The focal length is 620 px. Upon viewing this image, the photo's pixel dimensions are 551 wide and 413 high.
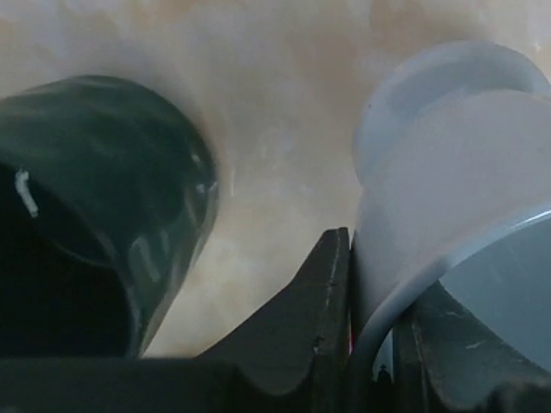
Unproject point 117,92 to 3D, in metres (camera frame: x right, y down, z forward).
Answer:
(-0.052, -0.038, 0.215)

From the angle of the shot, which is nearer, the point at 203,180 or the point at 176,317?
the point at 203,180

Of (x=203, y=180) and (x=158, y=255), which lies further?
(x=203, y=180)

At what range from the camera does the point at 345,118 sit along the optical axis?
221 mm

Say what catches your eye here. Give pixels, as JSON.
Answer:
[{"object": "dark green mug", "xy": [38, 202]}]

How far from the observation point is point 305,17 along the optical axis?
0.685 feet

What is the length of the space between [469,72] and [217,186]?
10.5cm

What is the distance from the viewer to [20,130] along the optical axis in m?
0.170

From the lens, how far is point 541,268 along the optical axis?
16.2 centimetres

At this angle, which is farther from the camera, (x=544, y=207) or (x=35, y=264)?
(x=35, y=264)

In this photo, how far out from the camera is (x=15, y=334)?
0.726ft

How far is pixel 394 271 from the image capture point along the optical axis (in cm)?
10.2

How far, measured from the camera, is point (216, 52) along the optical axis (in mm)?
221

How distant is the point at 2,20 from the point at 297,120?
4.36 inches

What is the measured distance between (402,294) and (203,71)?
0.491 feet

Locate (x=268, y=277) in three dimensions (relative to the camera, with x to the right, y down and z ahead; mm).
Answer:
(-2, 28, 257)

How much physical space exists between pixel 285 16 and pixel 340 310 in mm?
137

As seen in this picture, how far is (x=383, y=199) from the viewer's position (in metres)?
0.123
